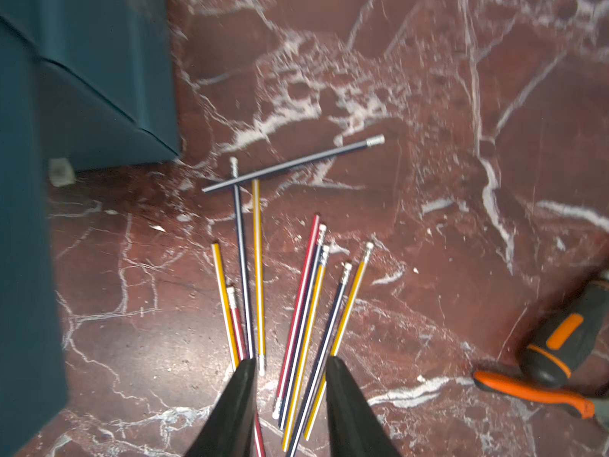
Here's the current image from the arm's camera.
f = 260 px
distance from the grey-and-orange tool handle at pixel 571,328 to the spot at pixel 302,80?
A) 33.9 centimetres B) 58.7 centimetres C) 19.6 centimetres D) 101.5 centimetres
A
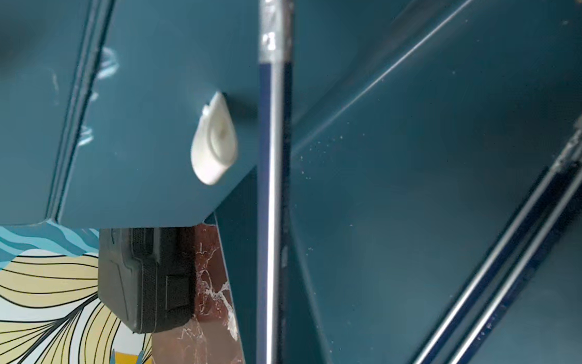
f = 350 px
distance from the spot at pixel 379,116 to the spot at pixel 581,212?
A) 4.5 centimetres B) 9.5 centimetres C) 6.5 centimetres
B
